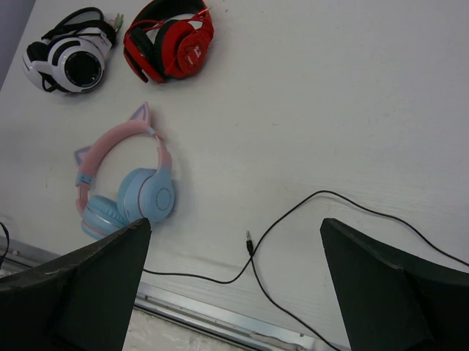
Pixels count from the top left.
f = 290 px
**Question:** Tell me the gap between the fingertips and the cat-ear headphones at (x=145, y=197). [metres]
**Answer:** My estimate: 0.276 m.

**Question:** Tell me whether the red-and-black headphones at (x=176, y=55) is left or right of the end effector.
**Answer:** left

**Question:** how far r the fingers from the pink headband
[metres]
**Answer:** The gap is 0.445 m.

**Question:** Is the cat ear at (x=141, y=115) positioned less than 0.94 m from the arm's fingertips?
**Answer:** yes

